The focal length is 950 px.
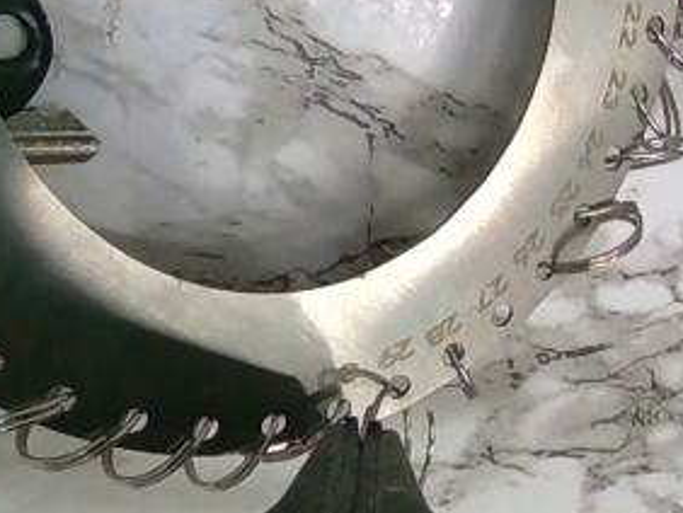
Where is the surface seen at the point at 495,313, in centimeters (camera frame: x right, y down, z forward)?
(2.7, 1.0, 16.4)

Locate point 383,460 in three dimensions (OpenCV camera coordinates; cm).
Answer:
(0.6, 2.7, 12.5)

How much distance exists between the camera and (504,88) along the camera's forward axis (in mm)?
168

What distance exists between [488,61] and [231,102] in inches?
1.81

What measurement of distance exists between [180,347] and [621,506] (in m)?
0.148

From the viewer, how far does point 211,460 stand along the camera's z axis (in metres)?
0.170

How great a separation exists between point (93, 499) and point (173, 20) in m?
0.083

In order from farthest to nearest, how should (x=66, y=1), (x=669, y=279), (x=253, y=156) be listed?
(x=669, y=279)
(x=253, y=156)
(x=66, y=1)

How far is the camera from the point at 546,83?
0.537 ft

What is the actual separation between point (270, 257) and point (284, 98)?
1.07 inches

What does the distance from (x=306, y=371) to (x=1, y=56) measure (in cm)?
6.3

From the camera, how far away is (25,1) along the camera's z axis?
0.128m

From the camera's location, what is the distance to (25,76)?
130mm

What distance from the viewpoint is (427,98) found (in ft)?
0.534

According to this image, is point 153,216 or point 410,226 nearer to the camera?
point 153,216

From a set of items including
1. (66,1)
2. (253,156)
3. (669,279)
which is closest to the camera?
(66,1)

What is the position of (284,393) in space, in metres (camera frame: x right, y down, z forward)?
(-0.009, 0.022, 0.150)

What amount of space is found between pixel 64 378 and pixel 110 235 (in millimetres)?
24

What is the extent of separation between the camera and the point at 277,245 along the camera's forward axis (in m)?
0.162

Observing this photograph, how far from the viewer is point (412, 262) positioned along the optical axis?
16.1cm

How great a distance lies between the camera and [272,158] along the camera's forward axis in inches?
6.12

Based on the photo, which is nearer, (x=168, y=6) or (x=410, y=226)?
(x=168, y=6)

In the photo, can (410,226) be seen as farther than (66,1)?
Yes
